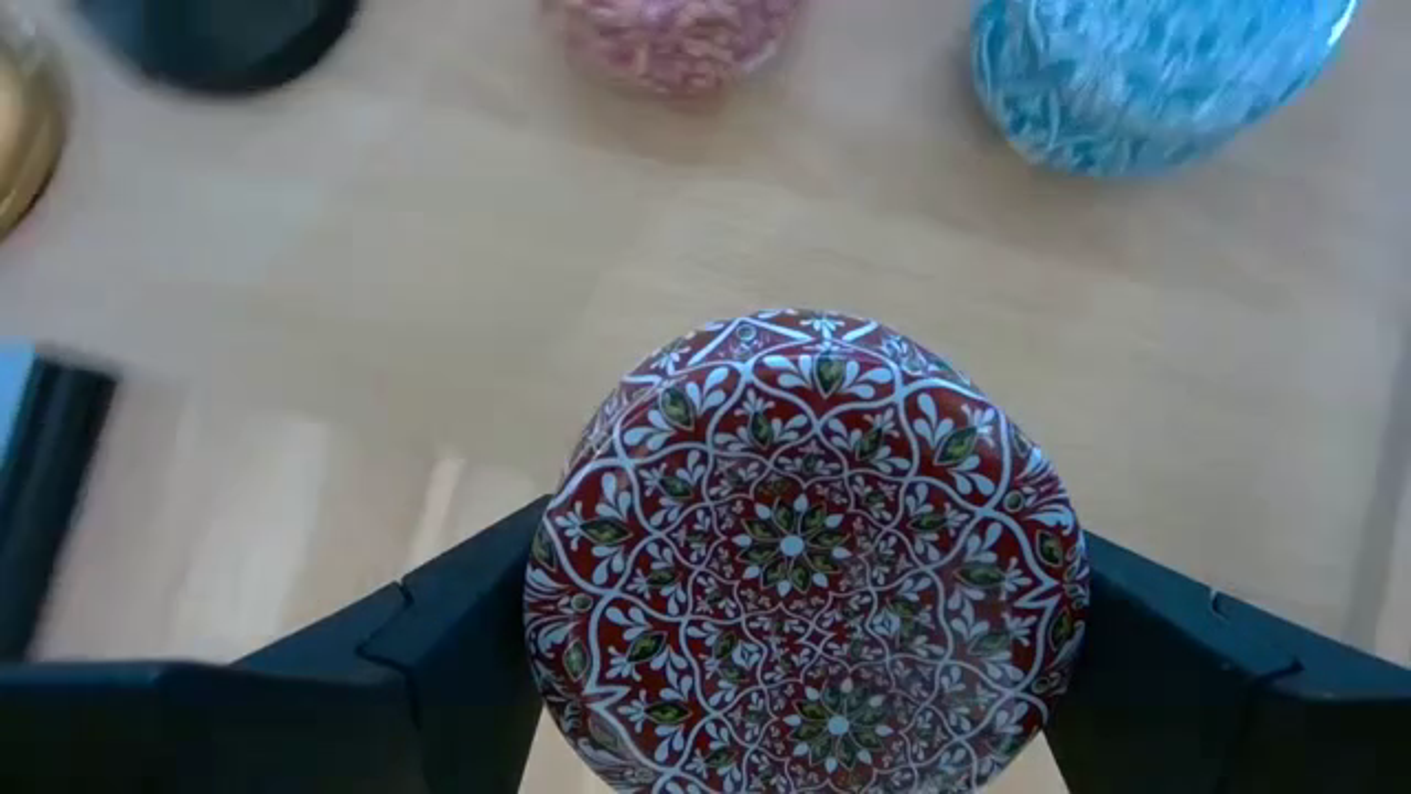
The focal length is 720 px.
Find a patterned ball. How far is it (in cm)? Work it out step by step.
Pixel: (805, 585)
Edges: (531, 553), (1083, 549)
Span in the image = sqrt((1083 - 531)**2 + (553 - 549)**2) = 552 px
True span ~ 5.9 cm
Depth = focal length * true span / span in the image = 720 * 5.9 / 552 = 7.7 cm
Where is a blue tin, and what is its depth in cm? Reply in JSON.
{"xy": [1125, 84], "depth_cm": 12.4}
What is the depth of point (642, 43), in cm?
13.3
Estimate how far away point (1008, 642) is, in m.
0.076
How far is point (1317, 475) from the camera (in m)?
0.157
